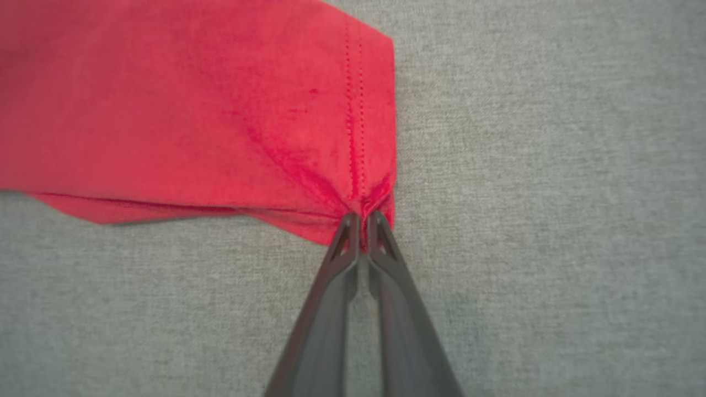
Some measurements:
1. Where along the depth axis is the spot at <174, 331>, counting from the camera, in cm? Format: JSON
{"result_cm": 10.7}
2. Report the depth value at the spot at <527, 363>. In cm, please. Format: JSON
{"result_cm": 9.1}
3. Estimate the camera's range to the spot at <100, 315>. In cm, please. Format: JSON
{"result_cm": 11.2}
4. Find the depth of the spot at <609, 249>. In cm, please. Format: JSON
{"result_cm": 9.3}
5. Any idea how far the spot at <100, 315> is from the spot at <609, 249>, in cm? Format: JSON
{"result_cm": 20.2}
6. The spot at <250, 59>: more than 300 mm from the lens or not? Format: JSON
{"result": false}
